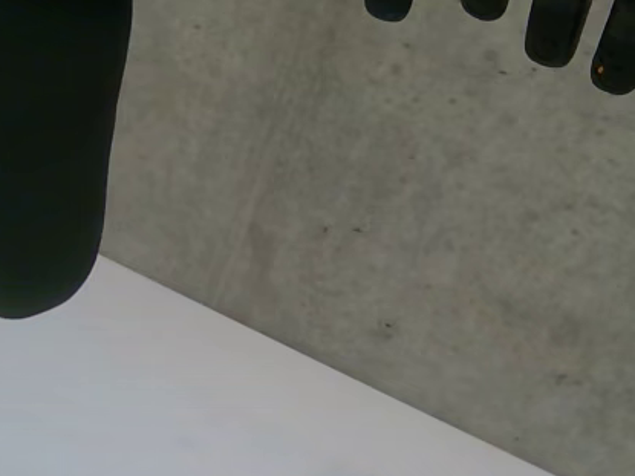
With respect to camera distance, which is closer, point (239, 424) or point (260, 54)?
point (239, 424)

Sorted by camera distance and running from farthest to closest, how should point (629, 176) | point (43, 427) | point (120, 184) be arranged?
point (120, 184) → point (629, 176) → point (43, 427)

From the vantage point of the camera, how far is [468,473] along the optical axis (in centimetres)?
60.7

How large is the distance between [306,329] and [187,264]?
0.570ft

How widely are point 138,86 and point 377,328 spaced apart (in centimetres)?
41.8

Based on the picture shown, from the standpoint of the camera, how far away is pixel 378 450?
58.8cm

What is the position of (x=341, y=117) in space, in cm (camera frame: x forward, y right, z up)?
(68.8, 2.9, 13.8)

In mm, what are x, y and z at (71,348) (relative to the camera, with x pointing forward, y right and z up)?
(583, -229, -103)

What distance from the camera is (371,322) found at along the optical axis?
28.02 inches

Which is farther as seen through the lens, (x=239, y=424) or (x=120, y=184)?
(x=120, y=184)

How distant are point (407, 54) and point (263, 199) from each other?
0.782 ft

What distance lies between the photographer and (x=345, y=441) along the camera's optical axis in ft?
1.911

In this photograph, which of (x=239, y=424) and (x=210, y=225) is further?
(x=210, y=225)

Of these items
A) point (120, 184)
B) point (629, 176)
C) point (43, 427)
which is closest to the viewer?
point (43, 427)

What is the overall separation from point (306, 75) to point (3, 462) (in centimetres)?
47.6

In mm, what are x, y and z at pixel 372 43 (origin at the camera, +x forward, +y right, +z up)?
(665, 62, 216)

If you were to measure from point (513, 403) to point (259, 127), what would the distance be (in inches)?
17.10

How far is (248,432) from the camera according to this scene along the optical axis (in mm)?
542

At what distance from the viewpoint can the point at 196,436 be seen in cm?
51.2

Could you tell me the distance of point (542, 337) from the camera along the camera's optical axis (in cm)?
65.3

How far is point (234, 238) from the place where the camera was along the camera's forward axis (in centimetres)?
75.1

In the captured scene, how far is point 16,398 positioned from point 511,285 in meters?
0.485

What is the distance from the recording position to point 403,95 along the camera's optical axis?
2.175 ft
